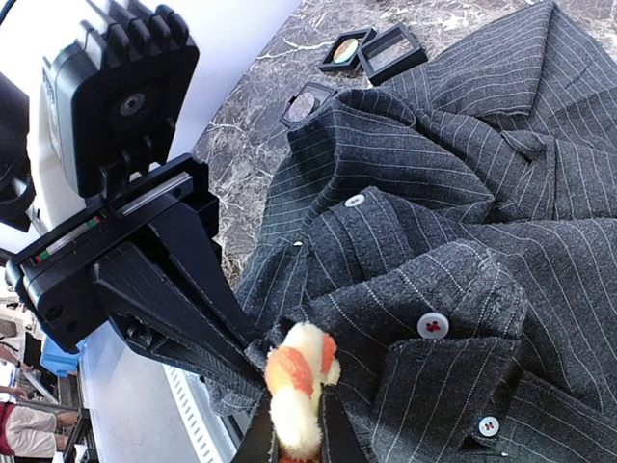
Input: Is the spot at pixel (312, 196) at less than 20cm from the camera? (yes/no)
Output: no
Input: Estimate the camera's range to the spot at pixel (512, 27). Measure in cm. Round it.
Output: 23
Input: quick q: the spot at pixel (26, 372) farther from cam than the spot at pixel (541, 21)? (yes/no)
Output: yes
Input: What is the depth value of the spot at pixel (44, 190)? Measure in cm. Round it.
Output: 9
